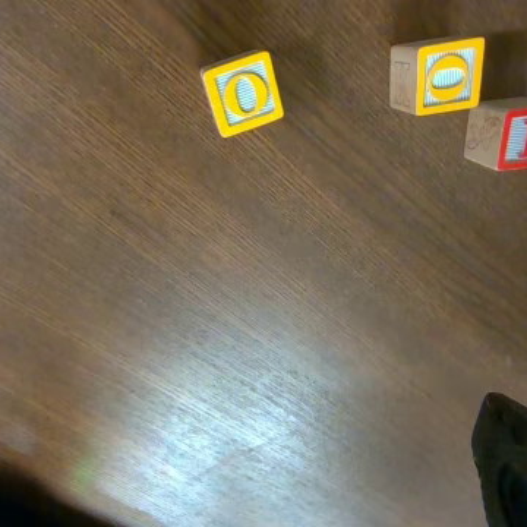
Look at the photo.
Suppose the image is mirrored so that its left and right trade places. Is the wooden cube seen at (436, 66) then on the right or left side? Answer: left
Which way should the gripper drift, left or right, to steer clear of the wooden cube seen at (436, 66)? Answer: left
